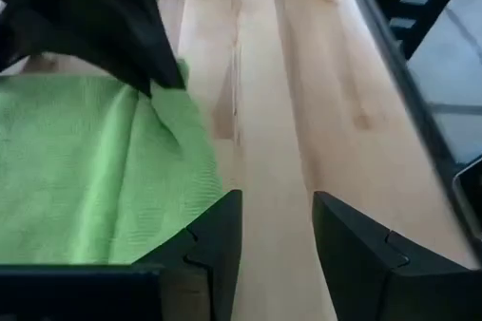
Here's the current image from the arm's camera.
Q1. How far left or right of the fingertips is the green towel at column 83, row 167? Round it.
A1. left by 4 inches

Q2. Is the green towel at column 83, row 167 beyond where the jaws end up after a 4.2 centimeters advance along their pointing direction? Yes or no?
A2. yes

